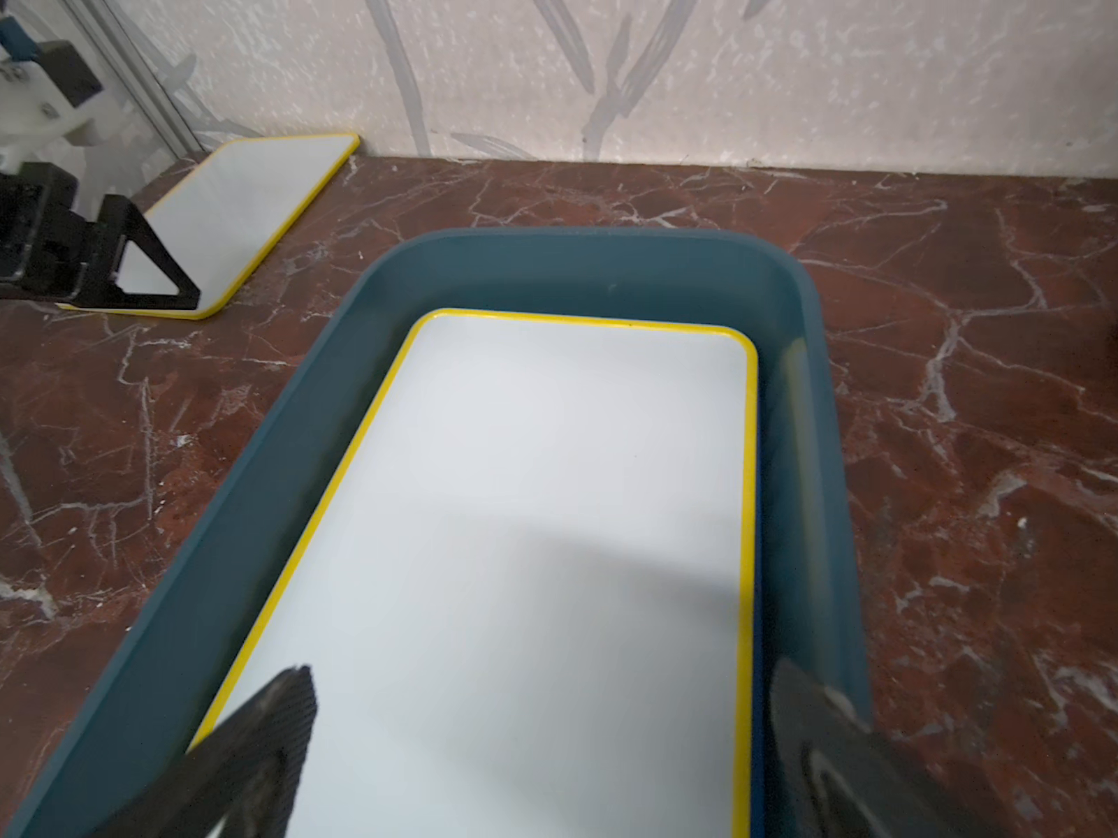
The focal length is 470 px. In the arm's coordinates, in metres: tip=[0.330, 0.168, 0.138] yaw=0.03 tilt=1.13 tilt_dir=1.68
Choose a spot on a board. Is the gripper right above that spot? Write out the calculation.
Board: at (539, 508)
Spot straight below the gripper: (590, 749)
Error right in the image ~ -0.018 m
Error up in the image ~ 0.091 m
Image right, in the arm's axes = (cos(yaw), sin(yaw)) = (cos(0.03), sin(0.03)) = (1.000, 0.030)
Image up, in the arm's axes = (-sin(yaw), cos(yaw)) = (-0.030, 1.000)
Move = error right * image right + error up * image up = -0.018 * (1.000, 0.030) + 0.091 * (-0.030, 1.000) = (-0.021, 0.090) m
New position = tip + move = (0.330, 0.168) + (-0.021, 0.090) = (0.309, 0.258) m
Length of the move = sqrt((-0.021)**2 + 0.090**2) = 0.092 m
Lined up (within 0.02 m)? 0.092 >= 0.02, so no
